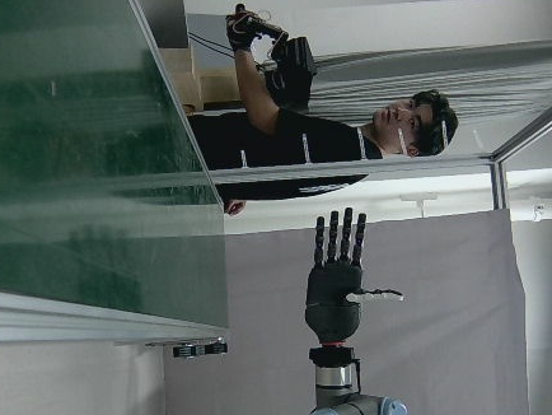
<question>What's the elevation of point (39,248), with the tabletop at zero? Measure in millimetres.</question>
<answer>about 0 millimeters</answer>
